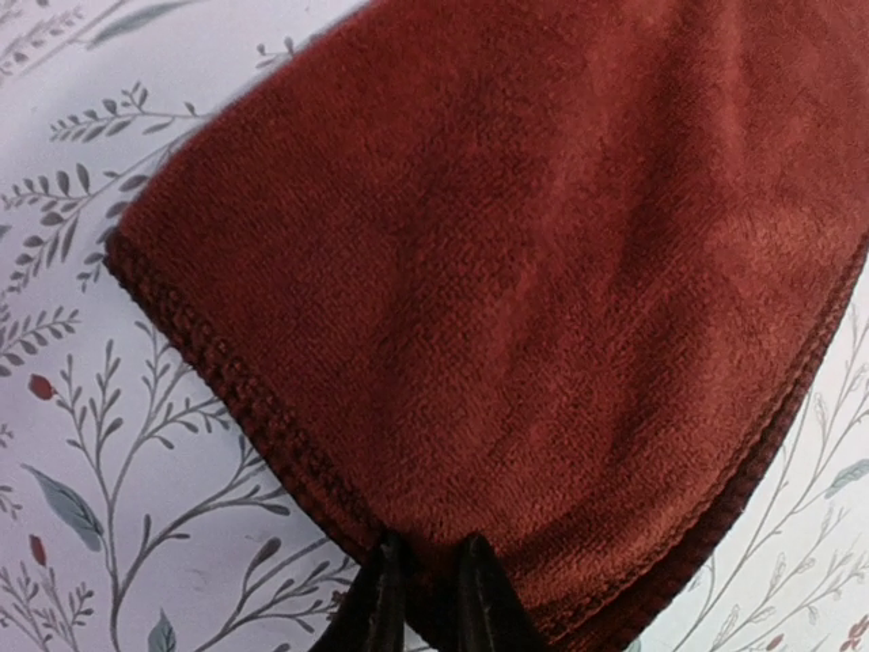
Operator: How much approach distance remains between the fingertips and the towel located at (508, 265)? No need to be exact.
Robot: 1 in.
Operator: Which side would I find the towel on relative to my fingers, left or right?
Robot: Easy: right.
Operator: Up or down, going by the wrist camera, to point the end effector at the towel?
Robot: The gripper should go up.
